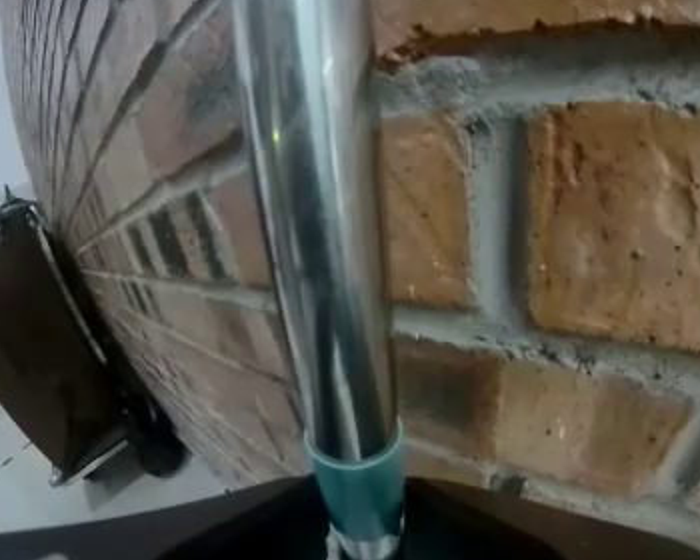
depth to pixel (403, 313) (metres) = 0.091
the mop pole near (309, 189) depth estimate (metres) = 0.050
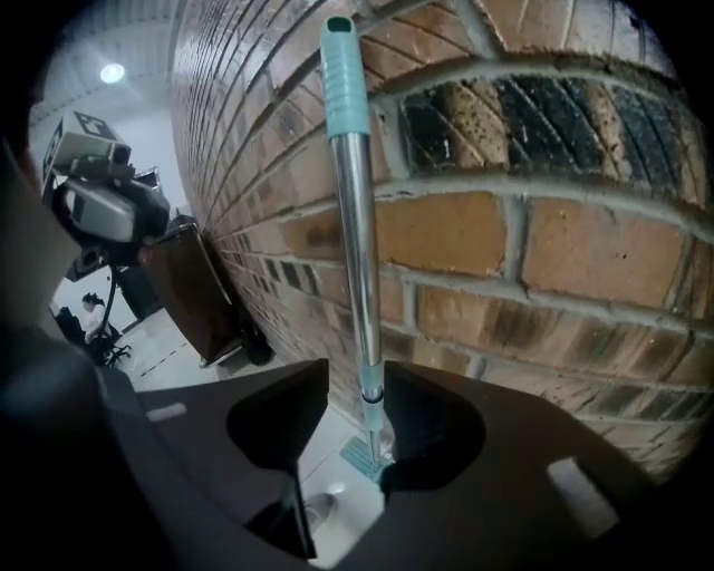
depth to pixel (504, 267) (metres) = 0.077
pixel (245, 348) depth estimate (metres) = 1.072
